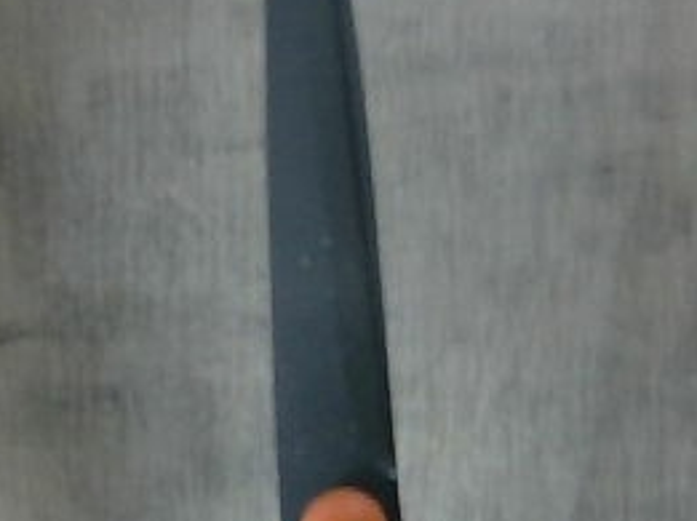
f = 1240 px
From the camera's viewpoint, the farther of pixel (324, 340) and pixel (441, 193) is pixel (441, 193).
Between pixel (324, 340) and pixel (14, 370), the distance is 7.7 cm.
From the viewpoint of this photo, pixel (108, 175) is 20.0 cm away.
